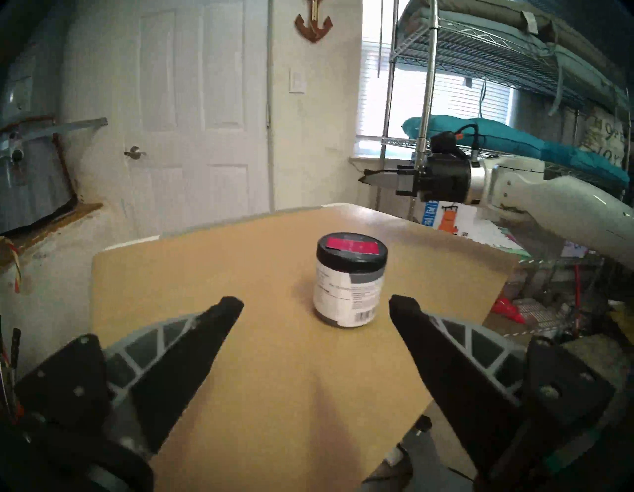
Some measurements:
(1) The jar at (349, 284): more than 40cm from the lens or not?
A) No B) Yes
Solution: A
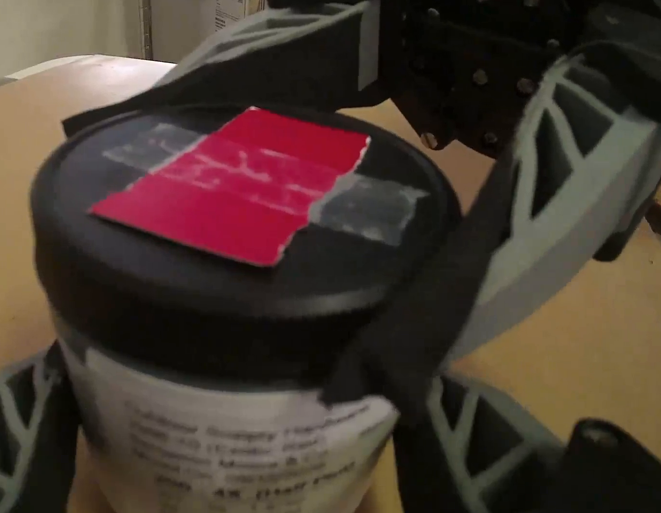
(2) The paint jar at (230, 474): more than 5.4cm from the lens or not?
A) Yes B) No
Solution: A
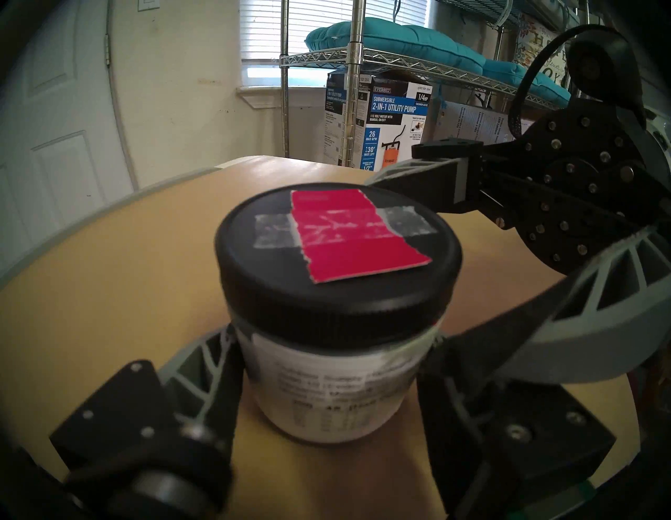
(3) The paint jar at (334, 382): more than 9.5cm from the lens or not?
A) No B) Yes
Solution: A
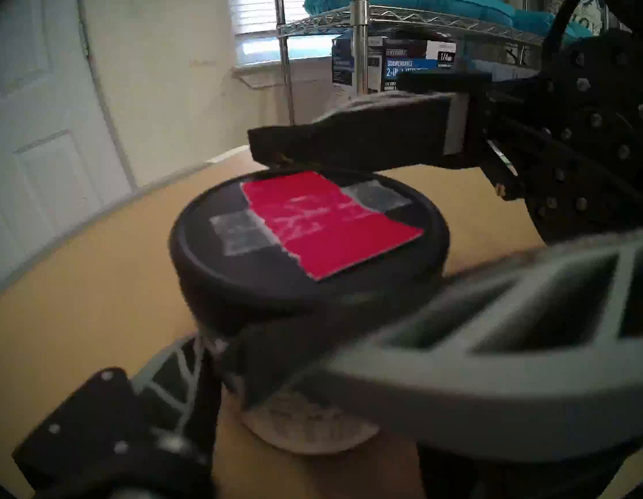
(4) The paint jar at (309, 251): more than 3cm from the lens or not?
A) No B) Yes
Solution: B
